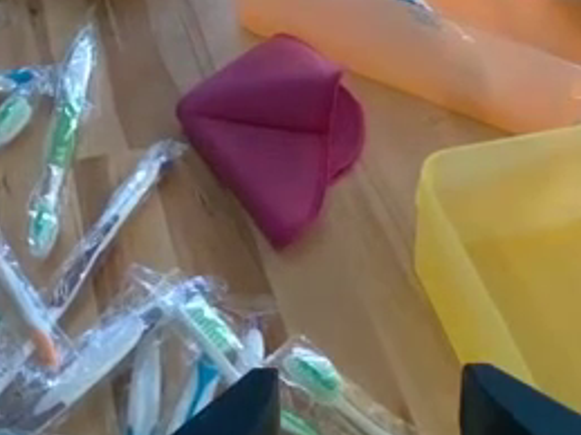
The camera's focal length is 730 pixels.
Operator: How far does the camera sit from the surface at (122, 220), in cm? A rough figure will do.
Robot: 39 centimetres
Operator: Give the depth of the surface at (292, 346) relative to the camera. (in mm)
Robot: 338 millimetres
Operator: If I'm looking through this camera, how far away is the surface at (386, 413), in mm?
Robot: 326 millimetres
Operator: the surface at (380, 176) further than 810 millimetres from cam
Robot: No
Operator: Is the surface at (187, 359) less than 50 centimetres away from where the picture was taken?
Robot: Yes
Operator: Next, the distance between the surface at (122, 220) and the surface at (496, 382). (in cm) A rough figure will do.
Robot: 32 centimetres
